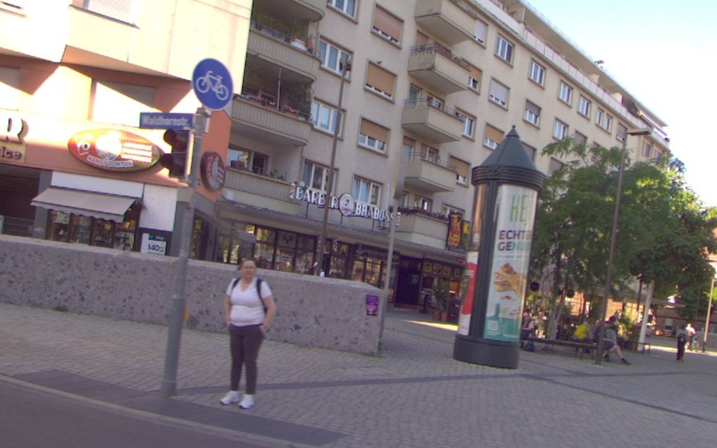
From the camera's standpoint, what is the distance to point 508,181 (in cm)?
1393

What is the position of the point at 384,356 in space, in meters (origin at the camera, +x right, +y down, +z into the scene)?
(0.62, 3.03, 14.39)

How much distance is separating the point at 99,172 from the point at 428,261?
1990 centimetres

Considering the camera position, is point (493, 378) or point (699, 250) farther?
point (699, 250)

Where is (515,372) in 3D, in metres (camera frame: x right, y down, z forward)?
(3.57, 3.24, 13.71)

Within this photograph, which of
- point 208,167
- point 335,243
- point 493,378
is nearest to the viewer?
point 493,378

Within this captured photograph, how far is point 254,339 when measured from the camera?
7118mm

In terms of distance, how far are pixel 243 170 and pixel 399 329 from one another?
9.03 m

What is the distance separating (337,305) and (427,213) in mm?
23052

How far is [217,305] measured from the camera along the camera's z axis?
42.6 feet

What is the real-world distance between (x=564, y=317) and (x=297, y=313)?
58.2ft

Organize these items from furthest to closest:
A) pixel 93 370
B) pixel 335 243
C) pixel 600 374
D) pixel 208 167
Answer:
pixel 335 243, pixel 208 167, pixel 600 374, pixel 93 370

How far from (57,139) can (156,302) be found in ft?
33.4

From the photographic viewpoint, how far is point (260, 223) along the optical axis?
88.4ft

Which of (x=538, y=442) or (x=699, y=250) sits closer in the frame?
(x=538, y=442)

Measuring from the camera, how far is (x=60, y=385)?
780cm

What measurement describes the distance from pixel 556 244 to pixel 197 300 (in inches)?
506

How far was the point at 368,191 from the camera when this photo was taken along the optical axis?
32160 mm

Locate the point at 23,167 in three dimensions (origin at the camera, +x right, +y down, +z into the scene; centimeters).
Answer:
(-1089, -175, 2032)

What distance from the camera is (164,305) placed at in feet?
42.5

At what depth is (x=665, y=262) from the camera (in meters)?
26.2

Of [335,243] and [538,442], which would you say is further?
[335,243]

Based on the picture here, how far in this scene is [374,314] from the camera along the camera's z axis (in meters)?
13.0
